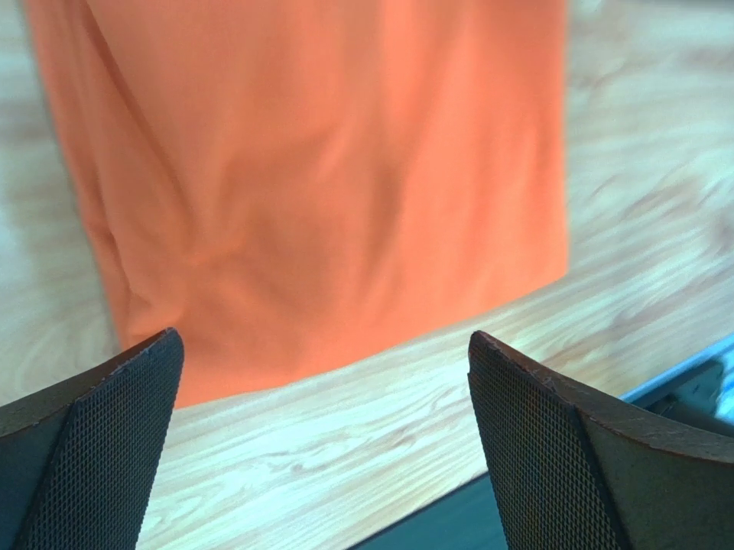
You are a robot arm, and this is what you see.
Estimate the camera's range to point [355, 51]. 22.3 cm
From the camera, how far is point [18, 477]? 6.6 cm
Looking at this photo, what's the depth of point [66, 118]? 16.9 cm
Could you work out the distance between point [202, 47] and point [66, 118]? 5.8 cm
